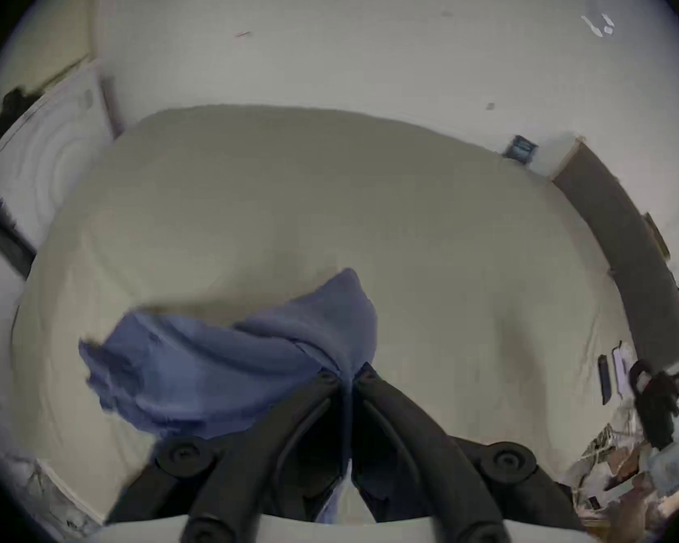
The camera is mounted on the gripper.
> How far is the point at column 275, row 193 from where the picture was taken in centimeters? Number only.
42.7
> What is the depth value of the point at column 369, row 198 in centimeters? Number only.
45.7
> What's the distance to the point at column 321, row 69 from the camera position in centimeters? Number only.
59.7
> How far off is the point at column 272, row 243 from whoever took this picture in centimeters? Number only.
36.5
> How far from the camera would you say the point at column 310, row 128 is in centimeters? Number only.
61.3
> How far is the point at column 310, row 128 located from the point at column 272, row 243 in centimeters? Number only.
46.2
